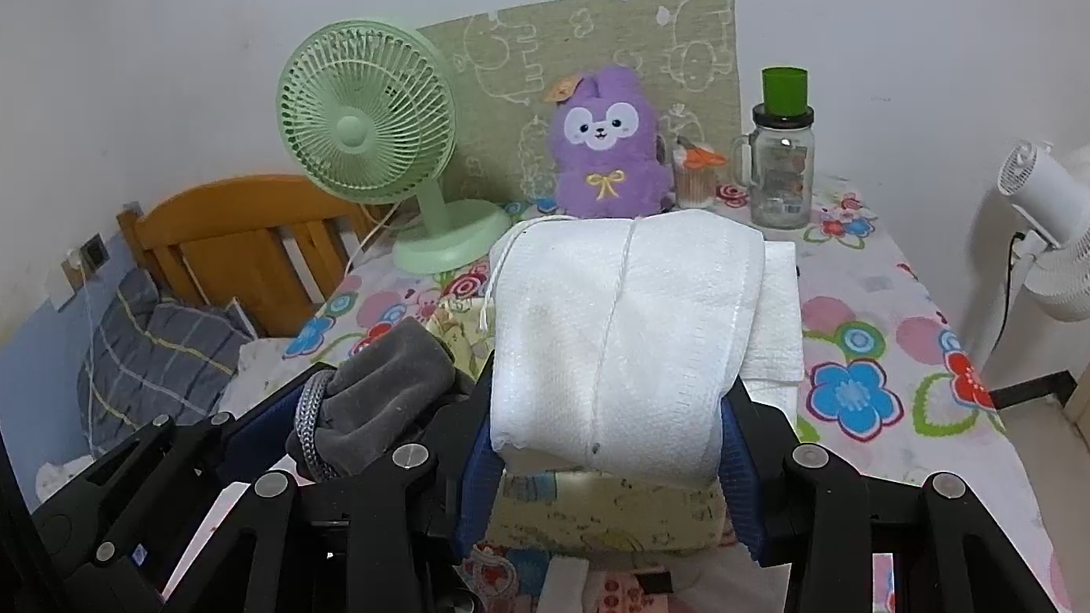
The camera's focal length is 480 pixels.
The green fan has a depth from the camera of 17 in.
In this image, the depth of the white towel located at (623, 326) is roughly 4 in.
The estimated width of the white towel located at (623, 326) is 2 in.
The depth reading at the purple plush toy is 22 in.
